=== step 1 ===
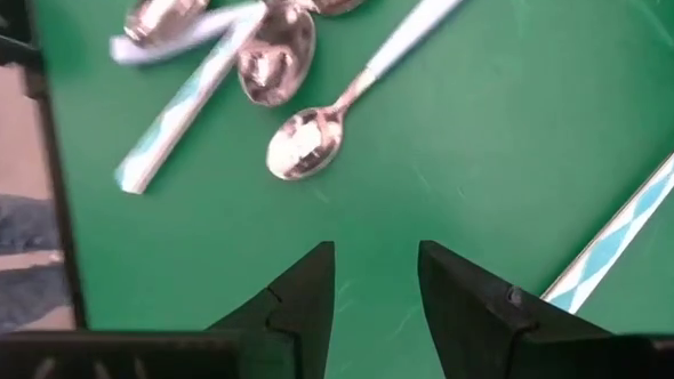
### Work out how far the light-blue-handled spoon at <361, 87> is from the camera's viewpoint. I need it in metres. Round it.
0.19

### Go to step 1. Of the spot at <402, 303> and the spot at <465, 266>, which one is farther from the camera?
spot at <402, 303>

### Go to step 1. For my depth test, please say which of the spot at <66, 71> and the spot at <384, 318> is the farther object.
spot at <66, 71>

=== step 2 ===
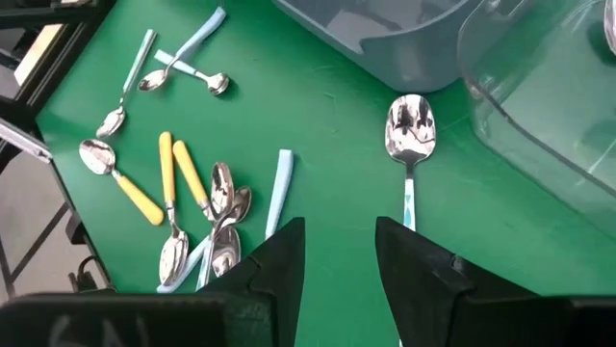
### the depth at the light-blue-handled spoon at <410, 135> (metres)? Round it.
0.26

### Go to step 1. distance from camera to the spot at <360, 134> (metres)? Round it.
0.19

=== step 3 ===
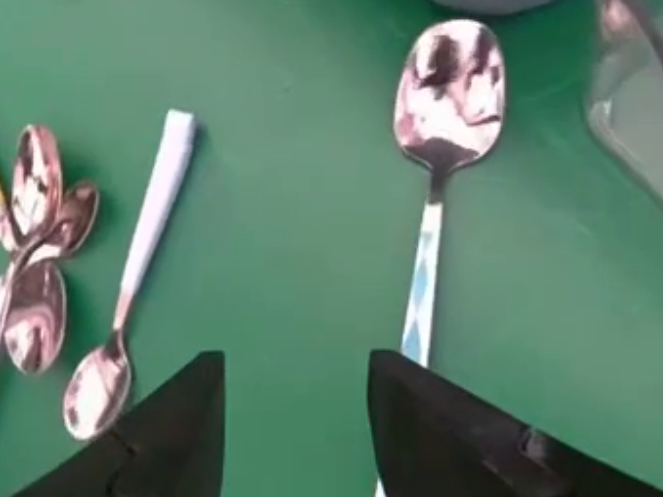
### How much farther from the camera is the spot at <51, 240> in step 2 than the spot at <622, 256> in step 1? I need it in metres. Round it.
1.71

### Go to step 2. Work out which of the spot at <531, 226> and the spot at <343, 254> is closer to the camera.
spot at <531, 226>

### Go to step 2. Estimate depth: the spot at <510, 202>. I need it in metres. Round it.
0.23

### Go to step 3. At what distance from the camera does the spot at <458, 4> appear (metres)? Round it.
0.26

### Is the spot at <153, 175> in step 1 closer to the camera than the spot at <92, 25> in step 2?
Yes

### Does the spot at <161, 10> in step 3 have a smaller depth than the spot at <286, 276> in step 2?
No

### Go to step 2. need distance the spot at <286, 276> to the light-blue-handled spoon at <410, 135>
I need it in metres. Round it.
0.21

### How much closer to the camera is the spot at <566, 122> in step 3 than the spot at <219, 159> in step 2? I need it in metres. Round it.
0.10

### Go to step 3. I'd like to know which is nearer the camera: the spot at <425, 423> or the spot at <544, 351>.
spot at <425, 423>

